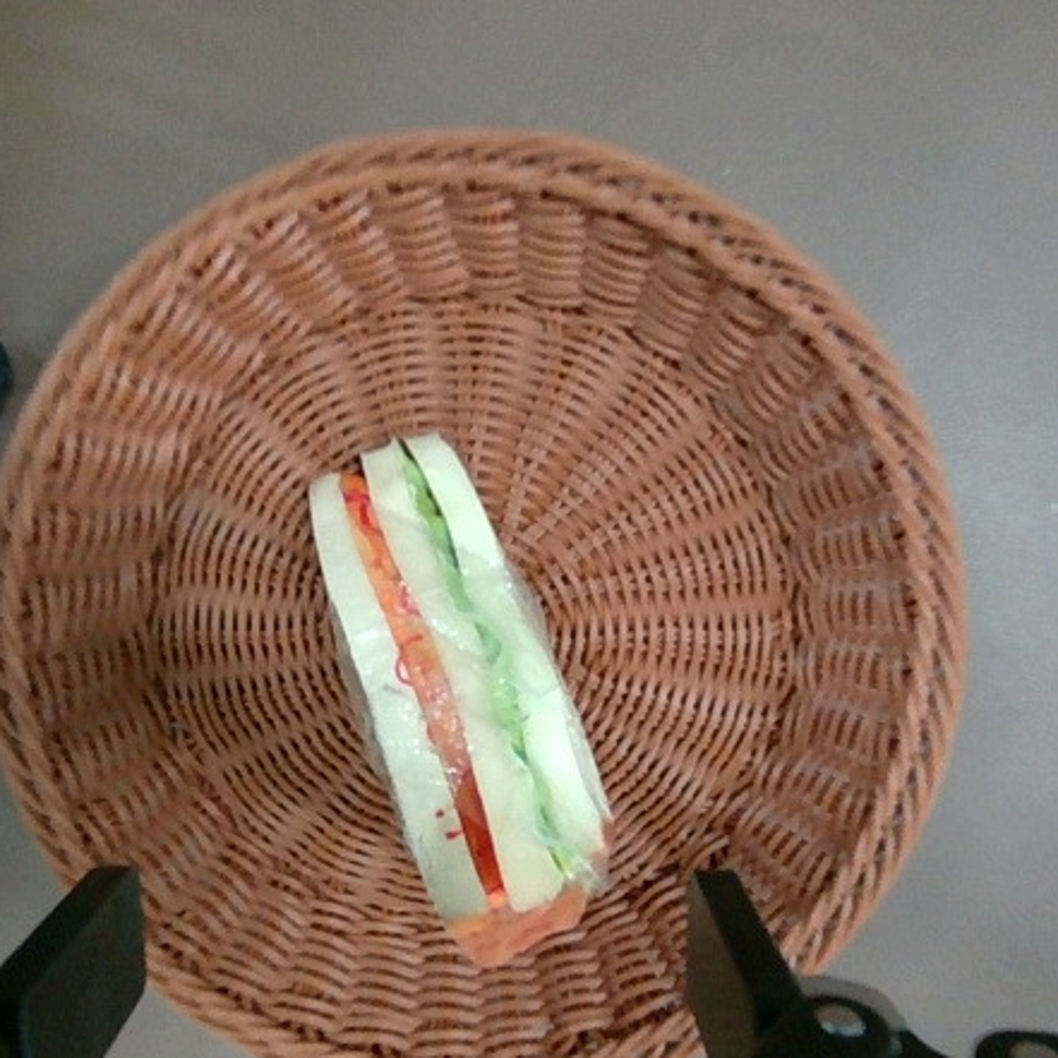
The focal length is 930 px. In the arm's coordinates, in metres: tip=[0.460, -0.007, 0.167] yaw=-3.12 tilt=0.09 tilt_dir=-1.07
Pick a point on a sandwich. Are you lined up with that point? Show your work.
Sandwich: pixel (457, 696)
Spot straight below the gripper: (448, 792)
Gap right in the picture ~ 0.001 m
Gap up in the picture ~ 0.020 m
Picture right, in the arm's axes = (cos(yaw), sin(yaw)) = (cos(-3.12), sin(-3.12)) = (-1.000, -0.022)
Picture up, in the arm's axes = (-sin(yaw), cos(yaw)) = (0.022, -1.000)
Move = gap right * picture right + gap up * picture up = 0.001 * (-1.000, -0.022) + 0.020 * (0.022, -1.000) = (-0.001, -0.020) m
New position = tip + move = (0.460, -0.007) + (-0.001, -0.020) = (0.459, -0.027) m
Distance to move = sqrt((-0.001)**2 + (-0.020)**2) = 0.02002 m
Lined up (within 0.02 m)? 0.02002 >= 0.02, so no
